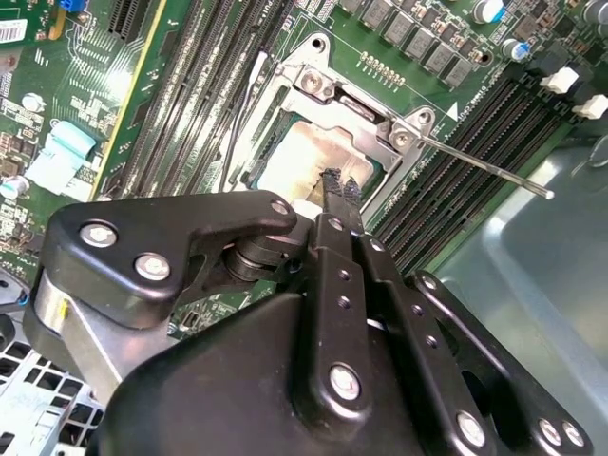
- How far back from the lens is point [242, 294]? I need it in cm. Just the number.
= 22.0
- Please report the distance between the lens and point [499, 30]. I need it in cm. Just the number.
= 14.8
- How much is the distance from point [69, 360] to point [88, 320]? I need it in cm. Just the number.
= 1.8
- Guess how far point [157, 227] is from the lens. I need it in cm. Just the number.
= 8.1
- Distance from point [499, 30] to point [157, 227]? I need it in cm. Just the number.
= 15.0
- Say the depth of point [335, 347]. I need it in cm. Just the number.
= 6.9
